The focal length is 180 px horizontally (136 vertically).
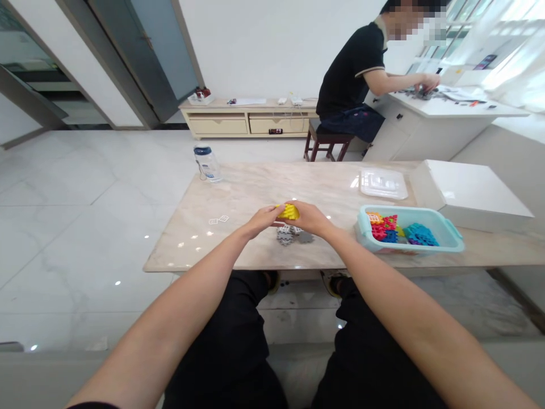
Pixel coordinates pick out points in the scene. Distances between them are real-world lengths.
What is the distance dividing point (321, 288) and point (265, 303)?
0.303m

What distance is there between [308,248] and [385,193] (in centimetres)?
49.3

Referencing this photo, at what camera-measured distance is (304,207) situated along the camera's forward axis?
46.3cm

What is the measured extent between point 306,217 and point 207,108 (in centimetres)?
187.3

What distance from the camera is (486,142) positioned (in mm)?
834

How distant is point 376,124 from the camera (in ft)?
3.747

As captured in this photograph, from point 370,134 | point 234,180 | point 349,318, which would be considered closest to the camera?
point 349,318

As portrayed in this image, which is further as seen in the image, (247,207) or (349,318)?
(247,207)

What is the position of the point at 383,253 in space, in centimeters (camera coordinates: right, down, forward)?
(33.4, 19.6, 53.4)

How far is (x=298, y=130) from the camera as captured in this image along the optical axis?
6.150 ft

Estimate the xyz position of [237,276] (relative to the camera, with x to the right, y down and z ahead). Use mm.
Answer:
(-75, 203, 391)

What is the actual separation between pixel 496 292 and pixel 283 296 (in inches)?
41.92

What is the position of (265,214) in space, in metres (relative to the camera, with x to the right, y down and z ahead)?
(-0.018, 0.032, 0.460)

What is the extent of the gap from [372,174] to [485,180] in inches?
14.97

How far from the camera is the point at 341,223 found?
0.650 m

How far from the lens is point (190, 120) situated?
1.774 m

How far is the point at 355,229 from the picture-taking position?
0.626m

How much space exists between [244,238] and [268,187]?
46.7cm

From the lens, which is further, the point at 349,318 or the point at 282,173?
the point at 282,173

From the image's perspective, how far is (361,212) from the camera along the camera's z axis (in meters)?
0.548

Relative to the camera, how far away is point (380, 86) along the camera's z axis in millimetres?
824

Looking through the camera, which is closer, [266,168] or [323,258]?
[323,258]

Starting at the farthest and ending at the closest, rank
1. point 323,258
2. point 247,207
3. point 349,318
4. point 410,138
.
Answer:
point 410,138
point 247,207
point 323,258
point 349,318
